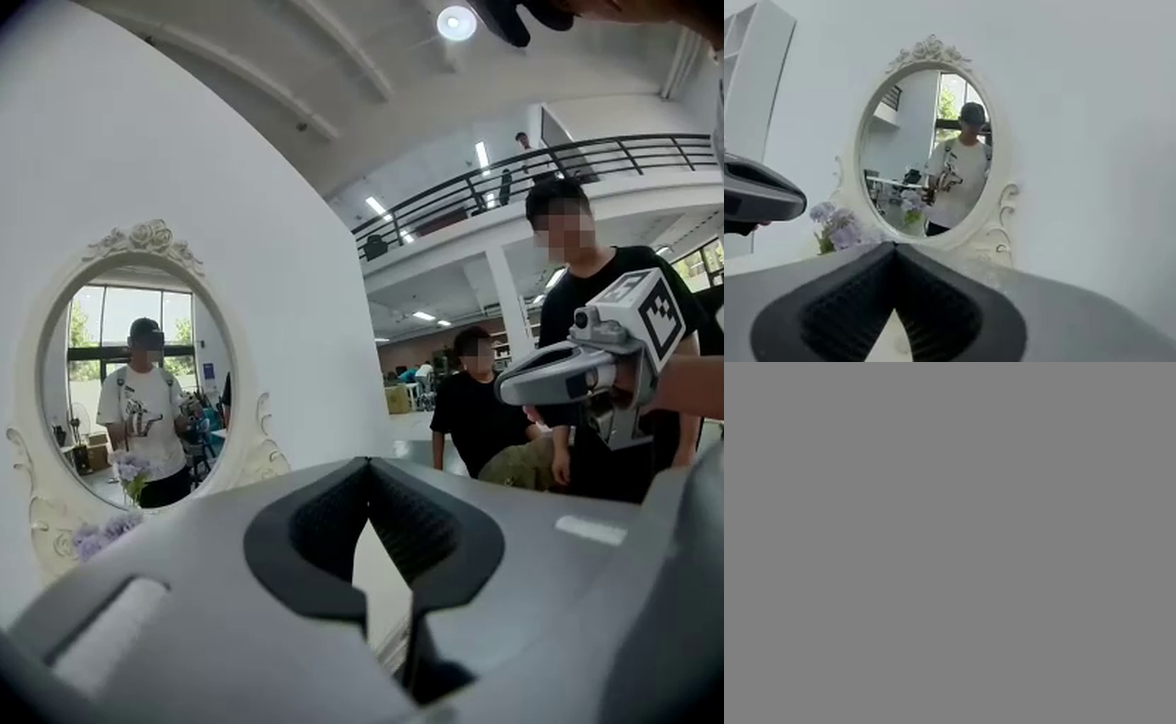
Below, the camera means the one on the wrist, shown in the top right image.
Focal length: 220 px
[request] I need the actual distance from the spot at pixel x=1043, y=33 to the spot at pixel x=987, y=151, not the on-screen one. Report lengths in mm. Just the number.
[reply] 413
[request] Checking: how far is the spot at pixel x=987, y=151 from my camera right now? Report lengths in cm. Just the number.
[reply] 67.3
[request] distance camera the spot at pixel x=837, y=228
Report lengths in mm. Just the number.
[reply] 469
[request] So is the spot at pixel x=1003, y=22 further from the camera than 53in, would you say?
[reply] No
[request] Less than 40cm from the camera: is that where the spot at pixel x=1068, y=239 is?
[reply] No
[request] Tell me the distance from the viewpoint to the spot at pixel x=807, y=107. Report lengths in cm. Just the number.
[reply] 79.9
